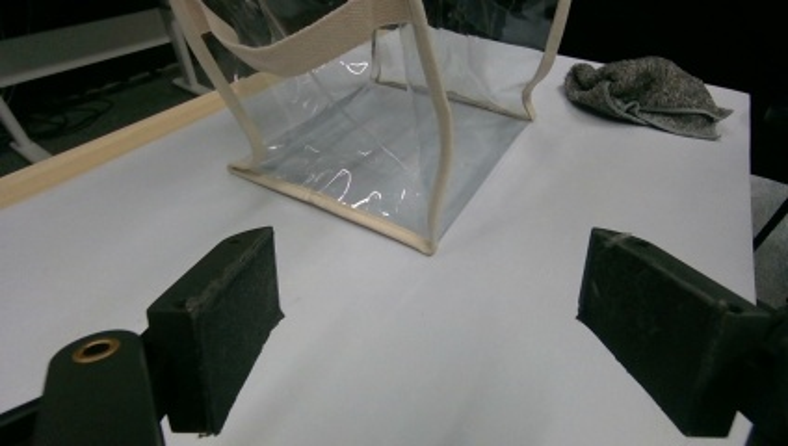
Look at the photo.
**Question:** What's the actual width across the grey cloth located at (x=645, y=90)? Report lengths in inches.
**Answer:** Approximately 3.1 inches.

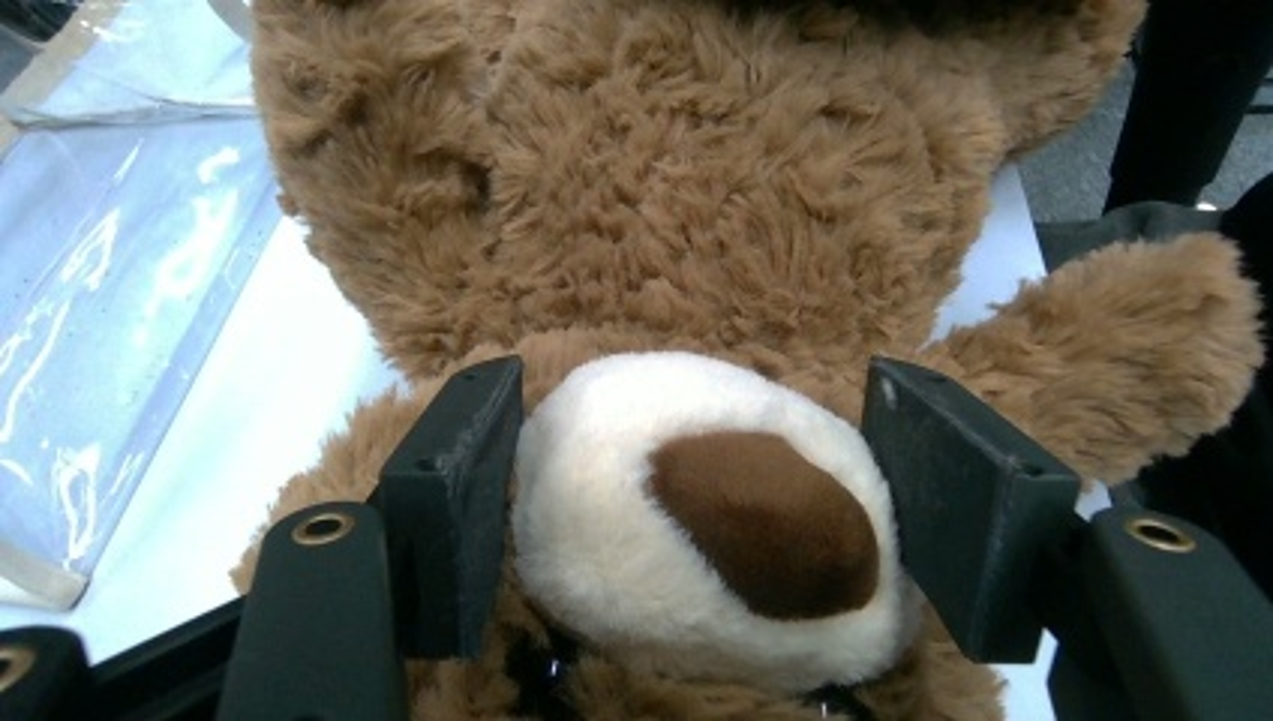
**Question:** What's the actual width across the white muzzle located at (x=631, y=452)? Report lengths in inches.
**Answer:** Approximately 2.0 inches.

